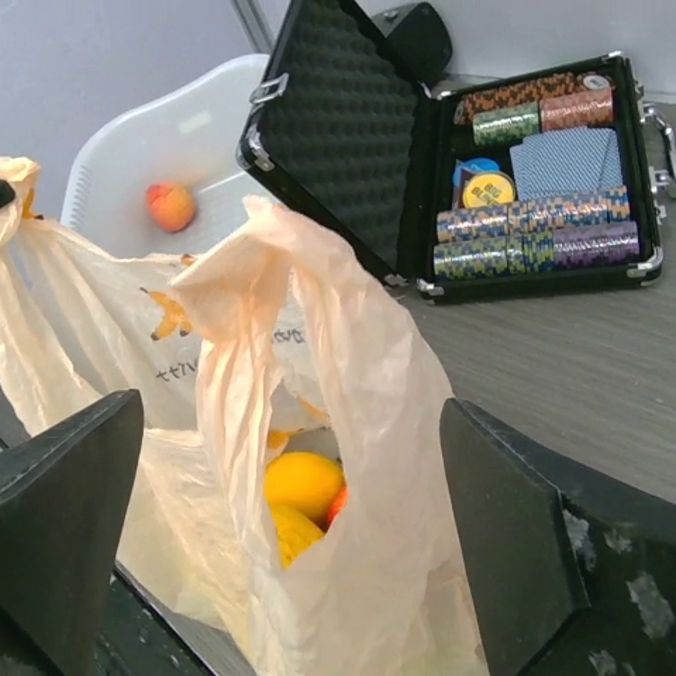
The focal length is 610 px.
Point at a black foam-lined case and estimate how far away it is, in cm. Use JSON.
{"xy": [354, 144], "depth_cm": 59.5}
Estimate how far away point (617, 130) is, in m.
0.600
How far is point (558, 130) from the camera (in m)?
0.630
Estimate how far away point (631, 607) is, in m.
0.066
